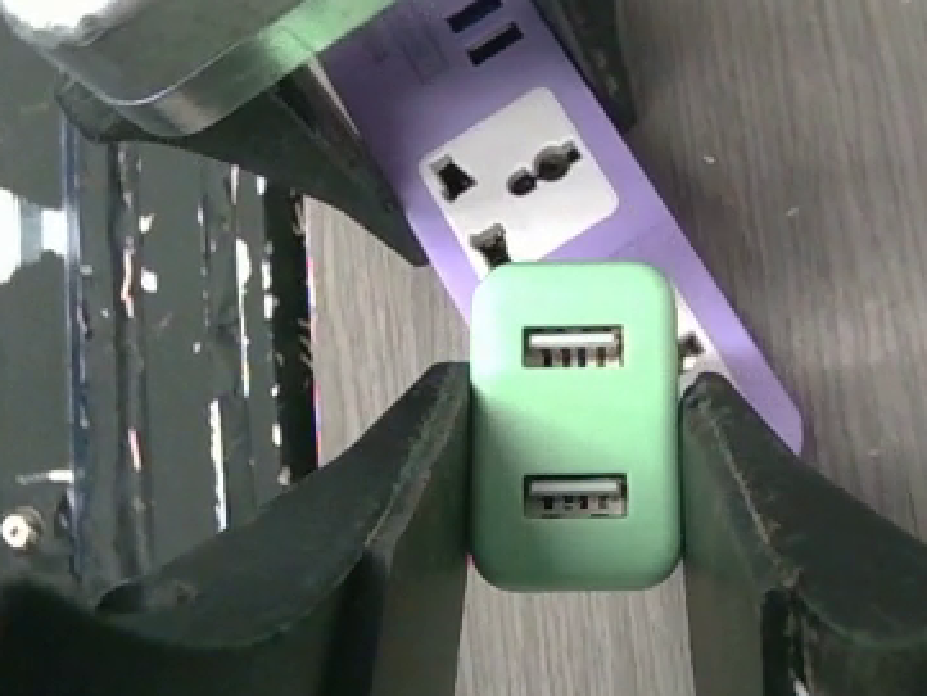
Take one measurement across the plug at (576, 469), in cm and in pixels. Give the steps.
Real size ≈ 3.9 cm
Edge pixels: (576, 263), (576, 589)
Size in the image = 589 - 263 = 326 px
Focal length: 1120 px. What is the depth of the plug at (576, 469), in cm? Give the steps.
Distance from the camera = focal length × real size / size in the image = 1120 × 3.9 / 326 = 13.4 cm
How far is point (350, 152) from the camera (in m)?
0.226
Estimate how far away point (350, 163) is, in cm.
22.2
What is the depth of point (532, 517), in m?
0.133
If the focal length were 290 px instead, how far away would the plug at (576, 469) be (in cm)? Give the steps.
Distance from the camera = focal length × real size / size in the image = 290 × 3.9 / 326 = 3.5 cm
